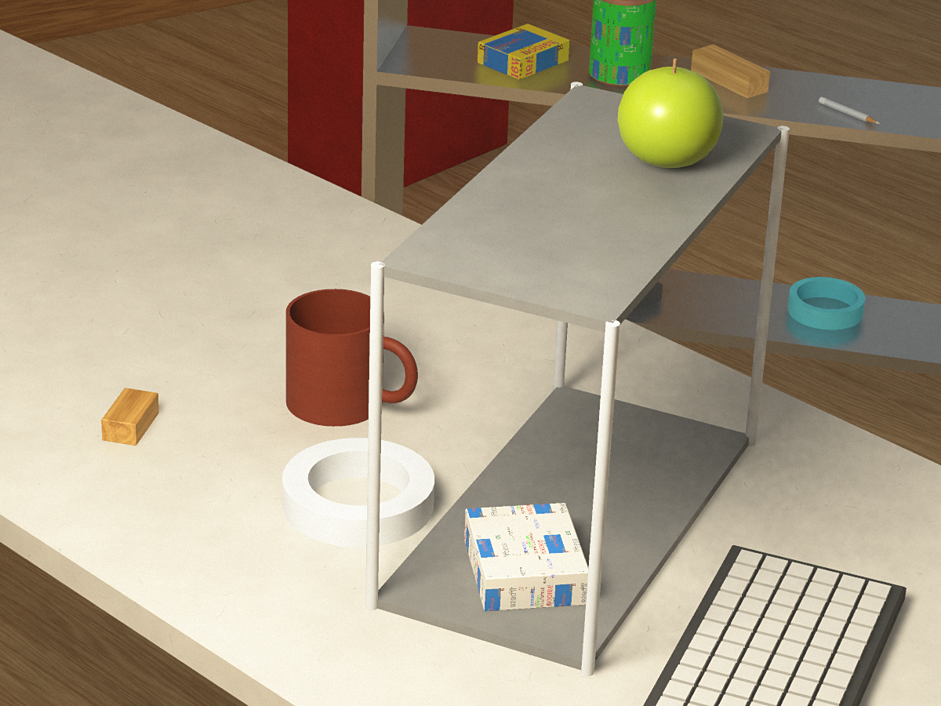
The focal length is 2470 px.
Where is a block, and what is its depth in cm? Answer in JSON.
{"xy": [129, 416], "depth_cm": 192.5}
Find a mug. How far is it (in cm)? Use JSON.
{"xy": [335, 358], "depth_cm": 193.0}
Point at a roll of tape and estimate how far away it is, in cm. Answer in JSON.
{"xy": [352, 518], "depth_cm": 180.3}
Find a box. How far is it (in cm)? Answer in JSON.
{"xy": [525, 557], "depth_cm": 174.6}
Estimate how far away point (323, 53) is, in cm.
393.3
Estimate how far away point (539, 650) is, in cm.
170.2
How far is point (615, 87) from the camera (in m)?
2.95
